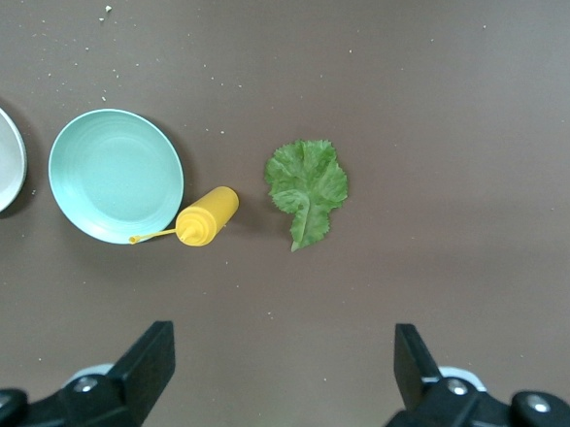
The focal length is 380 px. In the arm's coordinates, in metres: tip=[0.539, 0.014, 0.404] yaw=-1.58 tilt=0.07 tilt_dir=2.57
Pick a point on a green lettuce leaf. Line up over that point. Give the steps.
Green lettuce leaf: at (305, 177)
Spot straight below the gripper: (312, 190)
Error right in the picture ≈ -0.010 m
Error up in the picture ≈ 0.020 m
Picture right, in the arm's axes = (cos(yaw), sin(yaw)) = (cos(-1.58), sin(-1.58)) = (-0.009, -1.000)
Picture up, in the arm's axes = (-sin(yaw), cos(yaw)) = (1.000, -0.009)
Move = error right * picture right + error up * picture up = -0.010 * (-0.009, -1.000) + 0.020 * (1.000, -0.009) = (0.020, 0.010) m
New position = tip + move = (0.539, 0.014) + (0.020, 0.010) = (0.559, 0.024) m
Distance to move = sqrt(0.020^2 + 0.010^2) = 0.022 m
Lined up before moving (within 0.02 m)? 0.022 >= 0.02, so no
